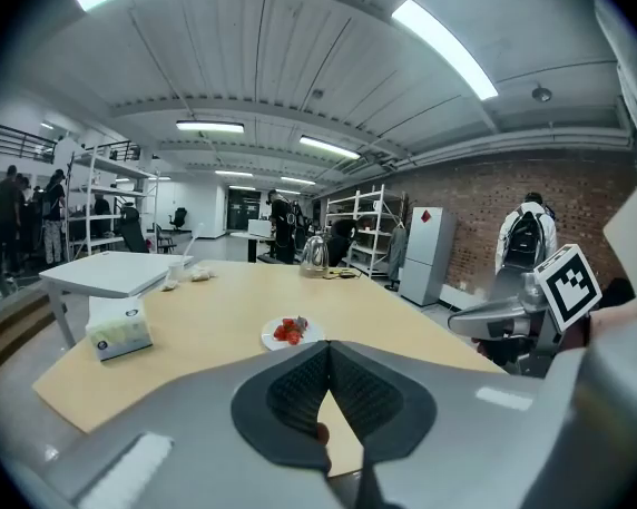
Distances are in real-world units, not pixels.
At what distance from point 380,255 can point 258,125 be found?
3.688 meters

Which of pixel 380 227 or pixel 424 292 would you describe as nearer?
pixel 424 292

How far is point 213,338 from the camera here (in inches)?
12.74

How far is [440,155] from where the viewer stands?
7.313ft

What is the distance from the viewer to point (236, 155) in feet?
13.359

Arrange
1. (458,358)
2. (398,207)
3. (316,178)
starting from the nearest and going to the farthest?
(458,358)
(398,207)
(316,178)

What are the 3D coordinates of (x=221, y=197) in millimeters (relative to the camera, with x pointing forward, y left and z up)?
(4987, 3197, 1881)

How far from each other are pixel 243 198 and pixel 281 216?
331.5 centimetres

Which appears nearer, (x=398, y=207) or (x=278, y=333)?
(x=278, y=333)

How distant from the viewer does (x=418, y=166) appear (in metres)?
2.756

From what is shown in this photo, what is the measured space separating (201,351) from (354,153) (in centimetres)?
346.4

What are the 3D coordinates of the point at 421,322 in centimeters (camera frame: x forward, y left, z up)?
(48.0, -34.4, -22.6)

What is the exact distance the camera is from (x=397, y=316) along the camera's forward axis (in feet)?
1.697

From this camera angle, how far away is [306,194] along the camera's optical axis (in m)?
5.295

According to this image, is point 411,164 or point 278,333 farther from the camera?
point 411,164

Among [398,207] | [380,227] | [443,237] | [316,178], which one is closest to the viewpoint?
[443,237]

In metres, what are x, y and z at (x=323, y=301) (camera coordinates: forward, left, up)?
(0.591, -0.018, -0.169)

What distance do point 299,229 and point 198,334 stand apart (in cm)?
234.3

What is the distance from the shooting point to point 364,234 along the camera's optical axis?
169.49 inches

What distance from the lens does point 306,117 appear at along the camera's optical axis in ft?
7.507

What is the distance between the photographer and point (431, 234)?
6.988 ft

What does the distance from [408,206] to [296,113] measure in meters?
2.716

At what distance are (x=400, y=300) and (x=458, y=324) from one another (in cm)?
53.7
